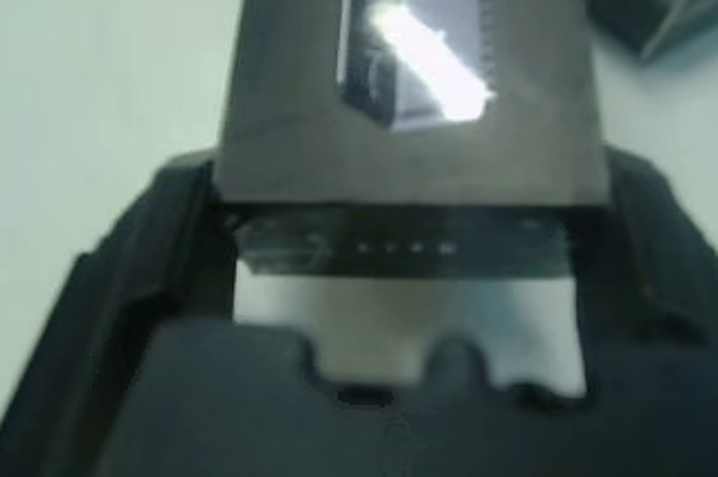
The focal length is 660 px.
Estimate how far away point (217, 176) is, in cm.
8.9
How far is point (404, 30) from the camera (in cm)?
9.8
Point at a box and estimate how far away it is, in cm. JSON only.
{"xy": [413, 131], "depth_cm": 9.1}
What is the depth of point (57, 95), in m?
0.145
